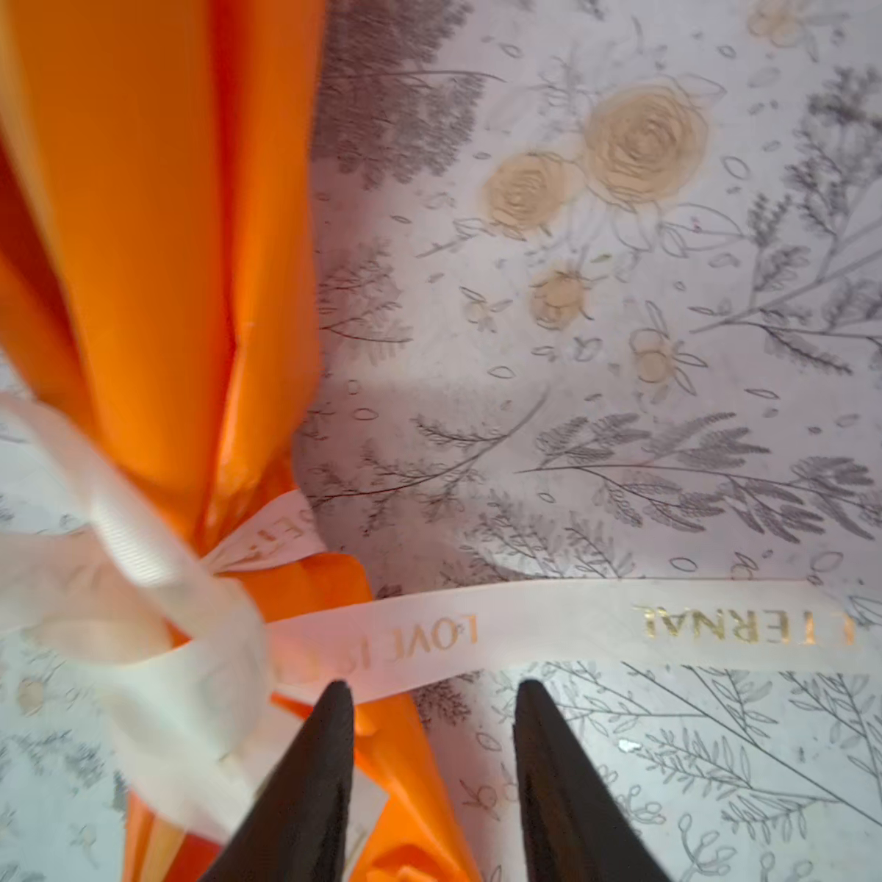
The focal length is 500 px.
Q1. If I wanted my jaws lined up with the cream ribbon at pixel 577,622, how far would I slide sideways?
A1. Estimate: 0.051 meters right.

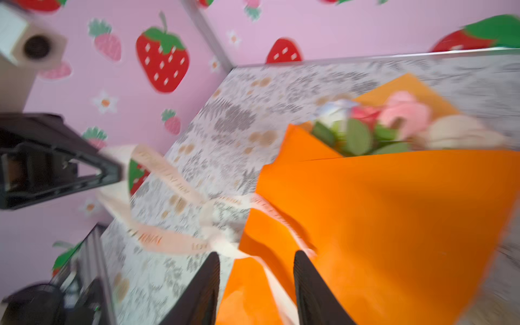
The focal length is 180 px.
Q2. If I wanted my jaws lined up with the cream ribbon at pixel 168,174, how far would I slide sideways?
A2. Estimate: 0.091 meters left.

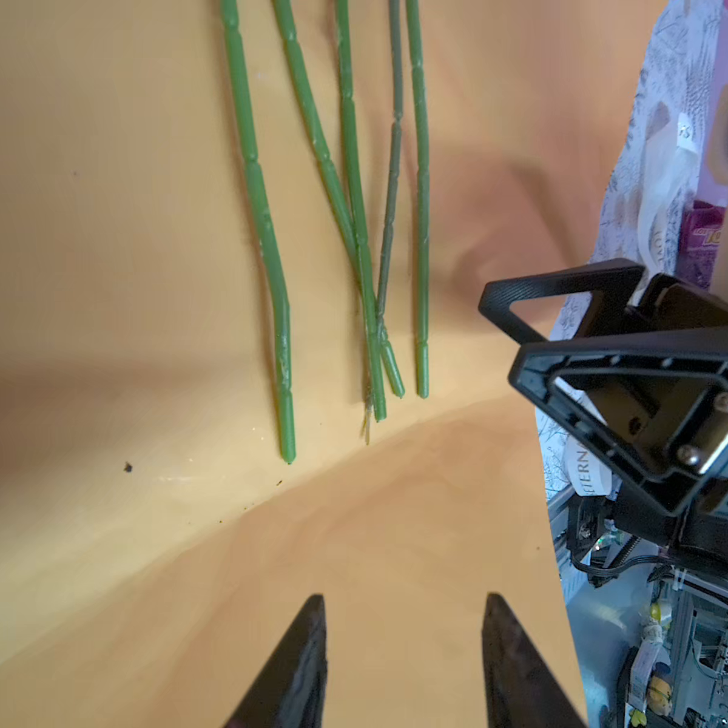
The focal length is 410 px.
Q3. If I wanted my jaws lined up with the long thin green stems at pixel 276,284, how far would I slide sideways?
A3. Estimate: 0.047 meters left.

